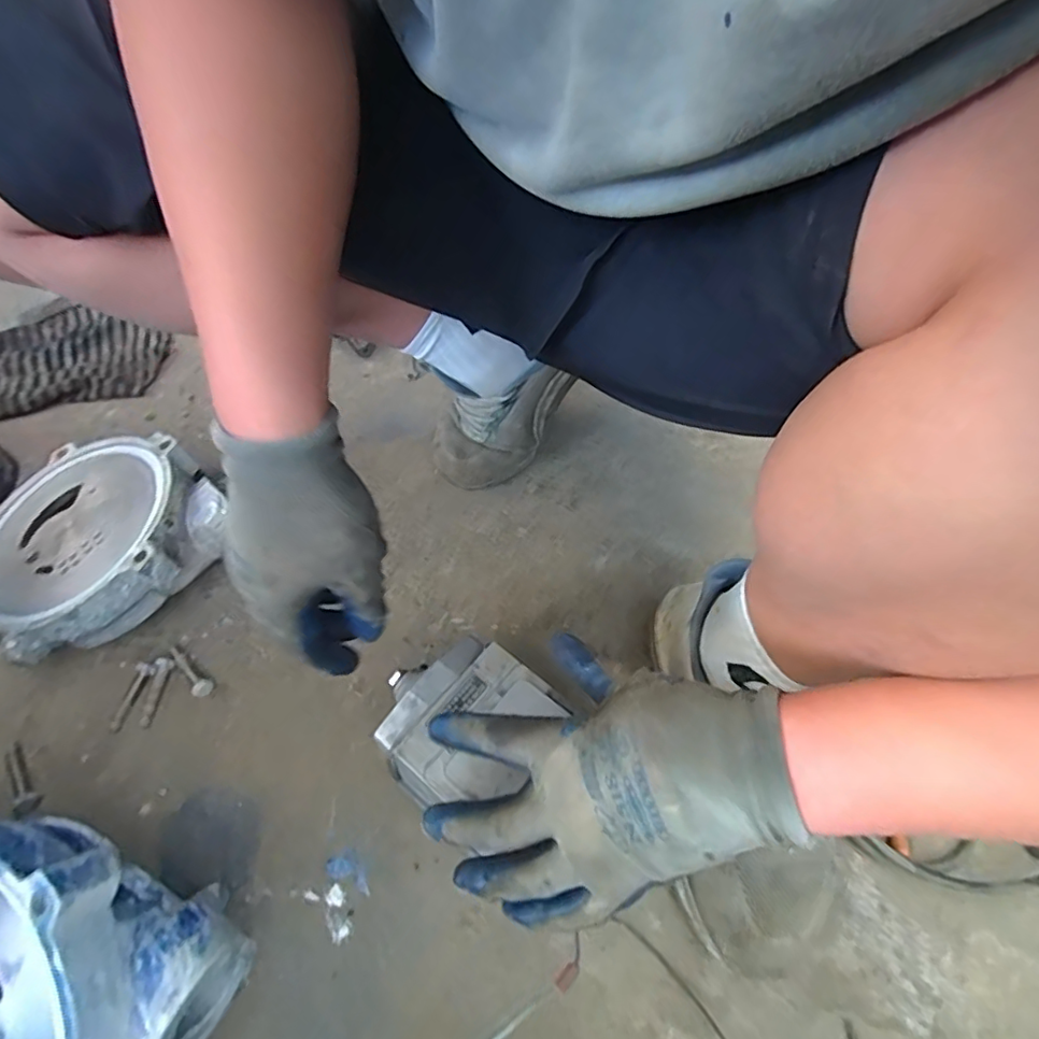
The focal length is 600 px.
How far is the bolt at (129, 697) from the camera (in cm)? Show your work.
Edge pixels: (148, 662), (116, 732)
Physical size ≈ 6.5 cm
Size in the image = √((148 - 116)² + (732 - 662)²) = 77 px
Distance = focal length · physical size / size in the image = 600 · 6.5 / 77 = 50.6 cm
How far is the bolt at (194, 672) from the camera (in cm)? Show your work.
Edge pixels: (176, 645), (207, 696)
Physical size ≈ 5.3 cm
Size in the image = √((207 - 176)² + (696 - 645)²) = 60 px
Distance = focal length · physical size / size in the image = 600 · 5.3 / 60 = 53.0 cm
